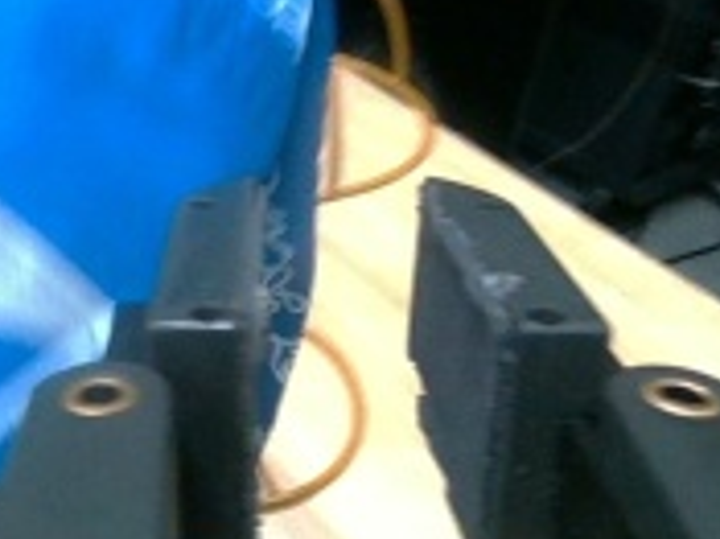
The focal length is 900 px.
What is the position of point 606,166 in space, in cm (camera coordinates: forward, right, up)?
(181.4, 47.7, 20.4)

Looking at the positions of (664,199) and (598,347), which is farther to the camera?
(664,199)

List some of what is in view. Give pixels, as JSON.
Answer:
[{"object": "bag", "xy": [80, 34]}]

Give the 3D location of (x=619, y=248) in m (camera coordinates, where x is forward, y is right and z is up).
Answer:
(0.687, 0.188, 0.016)

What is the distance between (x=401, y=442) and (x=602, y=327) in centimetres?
41.8

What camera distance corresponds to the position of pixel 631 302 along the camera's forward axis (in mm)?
633

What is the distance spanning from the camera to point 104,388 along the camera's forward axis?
70 mm

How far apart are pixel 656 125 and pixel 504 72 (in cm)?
30.6

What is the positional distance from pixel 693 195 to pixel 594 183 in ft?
1.14

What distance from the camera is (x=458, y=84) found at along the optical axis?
1.80m

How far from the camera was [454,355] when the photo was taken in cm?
9.2

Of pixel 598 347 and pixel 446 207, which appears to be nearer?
pixel 598 347

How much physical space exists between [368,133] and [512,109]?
3.309 ft

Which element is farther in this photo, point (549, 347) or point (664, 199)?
point (664, 199)

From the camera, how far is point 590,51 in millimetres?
1666

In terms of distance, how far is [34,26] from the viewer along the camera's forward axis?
0.440ft

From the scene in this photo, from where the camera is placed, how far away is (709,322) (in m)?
0.63

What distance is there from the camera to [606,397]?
7.5cm
